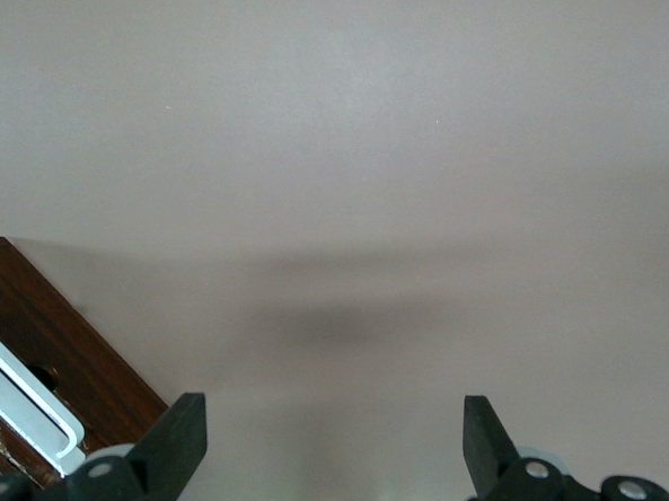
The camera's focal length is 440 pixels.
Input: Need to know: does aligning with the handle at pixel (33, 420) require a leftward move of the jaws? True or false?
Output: True.
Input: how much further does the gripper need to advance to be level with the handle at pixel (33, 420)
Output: 24 centimetres or so.
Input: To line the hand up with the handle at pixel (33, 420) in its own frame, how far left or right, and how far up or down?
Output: Move 31 centimetres to the left and 17 centimetres down.
